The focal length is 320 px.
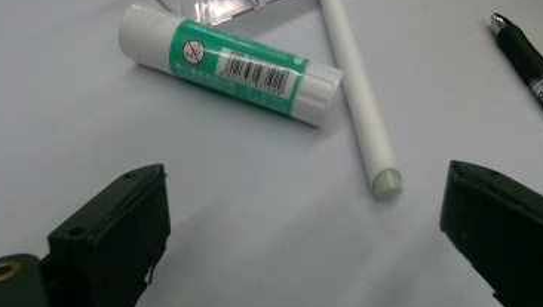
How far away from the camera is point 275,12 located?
0.188 meters

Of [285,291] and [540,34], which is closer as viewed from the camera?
[285,291]

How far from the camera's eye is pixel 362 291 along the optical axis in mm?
107

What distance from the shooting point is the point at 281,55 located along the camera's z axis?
131mm

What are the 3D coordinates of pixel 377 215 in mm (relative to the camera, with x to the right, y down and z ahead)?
(41, 24, 123)

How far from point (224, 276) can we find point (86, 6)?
0.165 meters

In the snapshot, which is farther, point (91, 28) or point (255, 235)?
point (91, 28)

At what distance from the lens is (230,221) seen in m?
0.117

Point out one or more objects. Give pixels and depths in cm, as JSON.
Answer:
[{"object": "desk", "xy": [68, 129], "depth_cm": 13.3}]

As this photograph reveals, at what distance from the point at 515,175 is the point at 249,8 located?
159mm

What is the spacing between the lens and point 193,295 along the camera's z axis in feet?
0.335

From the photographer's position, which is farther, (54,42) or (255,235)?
(54,42)

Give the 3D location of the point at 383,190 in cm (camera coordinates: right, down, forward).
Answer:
(4.2, 1.4, 12.1)

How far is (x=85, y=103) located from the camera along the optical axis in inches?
5.53

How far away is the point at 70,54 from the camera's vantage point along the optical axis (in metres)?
0.156

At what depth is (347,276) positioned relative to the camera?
10.9cm

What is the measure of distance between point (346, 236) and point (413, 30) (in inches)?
5.44

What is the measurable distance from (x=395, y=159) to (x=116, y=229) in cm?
10.3
